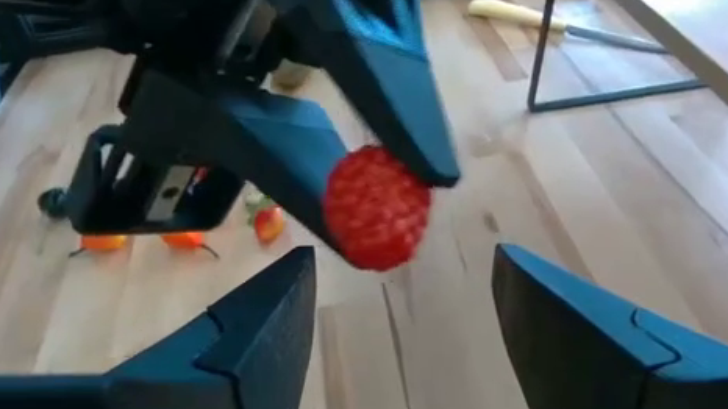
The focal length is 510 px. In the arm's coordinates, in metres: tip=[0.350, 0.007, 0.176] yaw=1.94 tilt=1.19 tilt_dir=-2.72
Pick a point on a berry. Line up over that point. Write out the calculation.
Berry: pixel (374, 205)
Going straight down, the gripper lands at: (415, 272)
Error right in the picture ≈ -0.005 m
Error up in the picture ≈ 0.000 m
Picture right, in the arm's axes = (cos(yaw), sin(yaw)) = (cos(1.94), sin(1.94)) = (-0.361, 0.933)
Picture up, in the arm's axes = (-sin(yaw), cos(yaw)) = (-0.933, -0.361)
Move = error right × picture right + error up × picture up = -0.005 × (-0.361, 0.933) + 0.000 × (-0.933, -0.361) = (0.002, -0.005) m
New position = tip + move = (0.350, 0.007) + (0.002, -0.005) = (0.352, 0.002) m
Distance to move = √(0.002² + (-0.005)²) = 0.005 m
Lined up before the move (within 0.02 m)? 0.005 < 0.02, so yes
